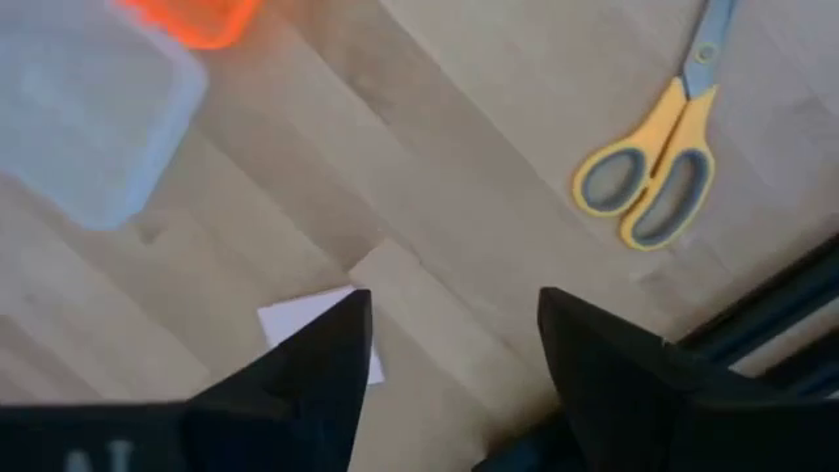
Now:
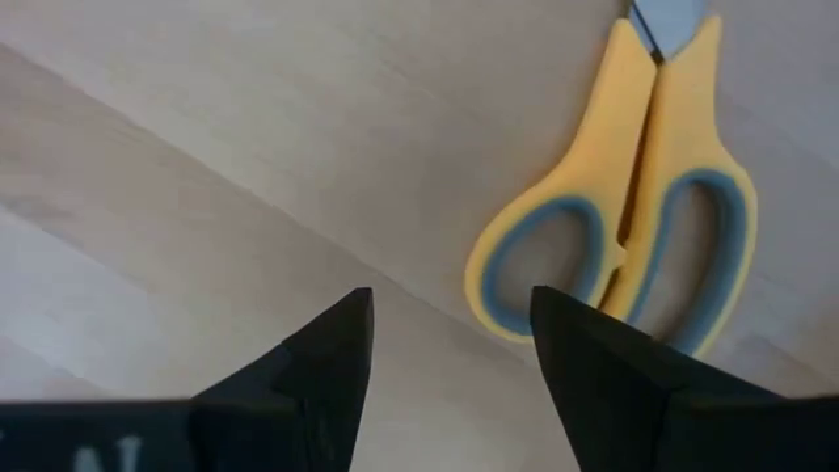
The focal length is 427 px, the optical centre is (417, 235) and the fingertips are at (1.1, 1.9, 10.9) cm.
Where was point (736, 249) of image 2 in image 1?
[700, 189]
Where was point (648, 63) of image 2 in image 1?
[682, 99]
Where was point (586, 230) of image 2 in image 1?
[636, 166]
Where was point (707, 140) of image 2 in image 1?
[699, 138]
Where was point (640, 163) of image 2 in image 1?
[668, 141]
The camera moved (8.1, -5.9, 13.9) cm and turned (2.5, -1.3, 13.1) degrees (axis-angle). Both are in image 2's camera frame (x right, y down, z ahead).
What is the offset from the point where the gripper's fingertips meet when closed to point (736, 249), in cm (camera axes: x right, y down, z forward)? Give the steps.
In image 1: (700, 189)
Lens distortion: small
With the camera's turn undone = (700, 189) rotated by (-2.5, 1.3, -13.1) degrees = (696, 143)
Shift in y = 143 - 249 = -106 px
Pixels from centre = 143 - 235 = -92 px
Depth = (focal length × move down - pixels from centre × move ahead) / shift = (427 × (-5.9) - (-92) × 13.9) / (-106) = (-2519.3 - (-1278.8)) / (-106) = -1240.5 / (-106) = 11.7 cm
Right of the camera ≈ 8.9 cm
Down from the camera ≈ 0.4 cm
Offset = (right, down, depth) - fingertips = (8.9, 0.4, 11.7) - (1.1, 1.9, 10.9) = (7.8, -1.5, 0.8) cm
If I closed now, would that point be between the fingertips? no
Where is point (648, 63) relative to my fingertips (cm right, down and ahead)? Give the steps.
In image 1: (682, 99)
Lens distortion: small
With the camera's turn undone = (682, 99) rotated by (-2.5, 1.3, -13.1) degrees = (655, 60)
Shift in x = 655 - 648 = 7 px, too small to triangulate
Estimated depth ≈ 10.7 cm
Right of the camera = (x - centre x) × depth / focal length = (648 - 417) × 10.7 / 427 = 5.8 cm
Down from the camera = (y - centre y) × depth / focal length = (63 - 235) × 10.7 / 427 = -4.3 cm
Offset = (right, down, depth) - fingertips = (5.8, -4.3, 10.7) - (1.1, 1.9, 10.9) = (4.7, -6.2, -0.2) cm
If I closed now, would that point be between the fingertips? no
